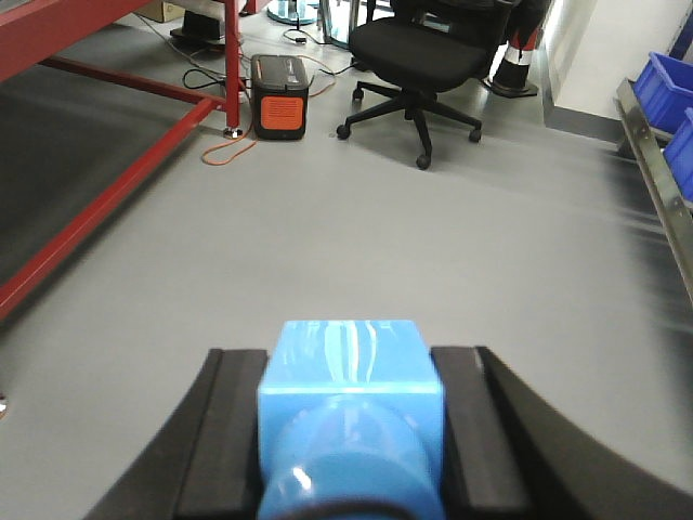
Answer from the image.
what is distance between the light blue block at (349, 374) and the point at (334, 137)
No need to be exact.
The distance is about 7 feet.
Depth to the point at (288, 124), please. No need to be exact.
It's about 7 feet away.
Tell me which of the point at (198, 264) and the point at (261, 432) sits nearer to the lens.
Going with the point at (261, 432).
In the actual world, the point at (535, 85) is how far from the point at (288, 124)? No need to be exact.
About 5 feet.
